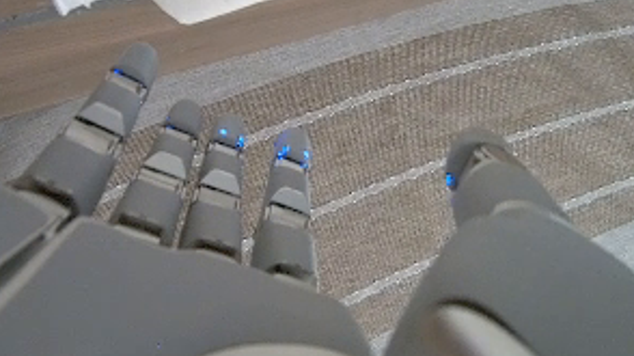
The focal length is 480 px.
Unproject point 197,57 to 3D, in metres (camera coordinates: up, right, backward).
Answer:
(0.122, -0.131, -0.502)

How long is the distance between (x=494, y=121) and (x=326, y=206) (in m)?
0.28

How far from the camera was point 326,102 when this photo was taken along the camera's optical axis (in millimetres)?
611

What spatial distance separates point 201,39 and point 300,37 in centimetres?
16.8

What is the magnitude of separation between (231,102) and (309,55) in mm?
117

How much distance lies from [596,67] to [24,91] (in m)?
0.78

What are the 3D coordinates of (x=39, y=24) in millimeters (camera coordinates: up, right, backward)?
(89, -174, -279)

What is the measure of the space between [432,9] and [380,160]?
0.21 meters

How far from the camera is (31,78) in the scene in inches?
14.95

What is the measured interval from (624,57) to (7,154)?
87.9cm

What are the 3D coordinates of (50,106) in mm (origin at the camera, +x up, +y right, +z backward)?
(73, -293, -496)

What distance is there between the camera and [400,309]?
0.64 metres

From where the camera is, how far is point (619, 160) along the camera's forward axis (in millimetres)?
775

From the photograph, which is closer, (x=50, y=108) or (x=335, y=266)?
(x=50, y=108)

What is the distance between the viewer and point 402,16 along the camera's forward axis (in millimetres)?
652

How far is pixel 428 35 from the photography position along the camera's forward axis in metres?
0.67

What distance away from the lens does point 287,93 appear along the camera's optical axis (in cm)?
59.3

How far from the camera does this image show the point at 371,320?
625 millimetres

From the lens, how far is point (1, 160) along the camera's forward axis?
1.589ft
